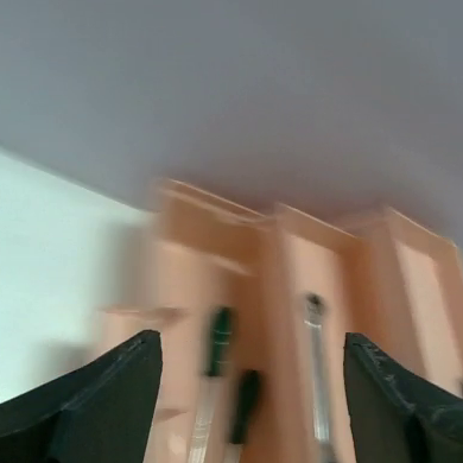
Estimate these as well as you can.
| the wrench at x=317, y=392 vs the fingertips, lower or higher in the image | lower |
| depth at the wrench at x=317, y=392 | 51.8 cm |
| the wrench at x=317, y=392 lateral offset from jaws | 6.0 cm to the right |
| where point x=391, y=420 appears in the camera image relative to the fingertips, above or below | below |
